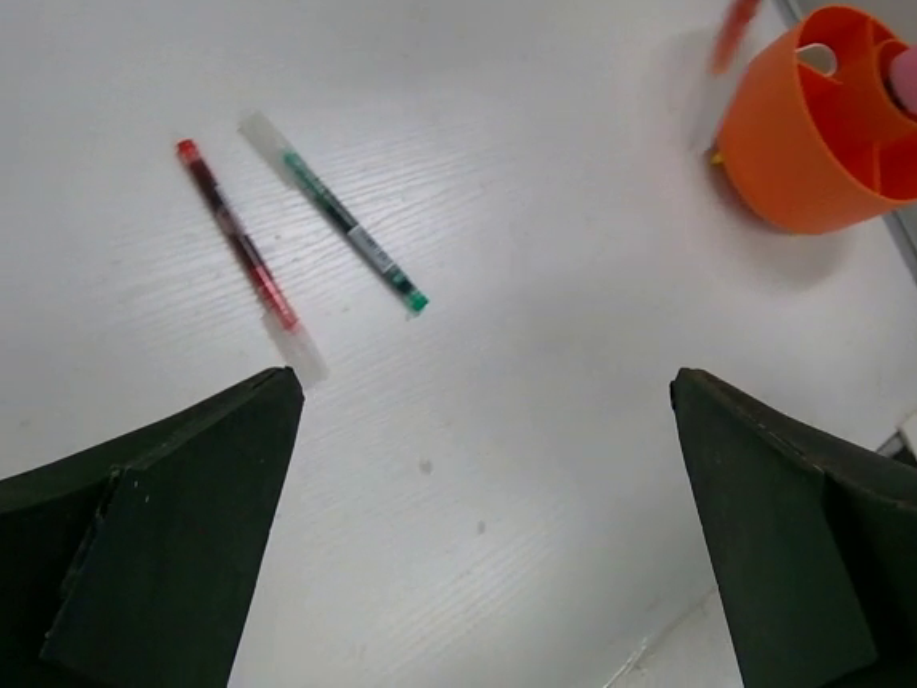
Q: In a Cartesian frame with y pointing up over the image, would subtracting the y of the thin red pen located at column 252, row 263 from the y of the green pen located at column 261, row 135 give a negative or positive number?
A: positive
Q: Which side edge of the frame is the green pen located at column 261, row 135 closest to: left or right?
A: left
Q: Suppose someone nudged the thin red pen located at column 252, row 263 closer to the gripper. In the camera's view, would it shift right or left?
A: right
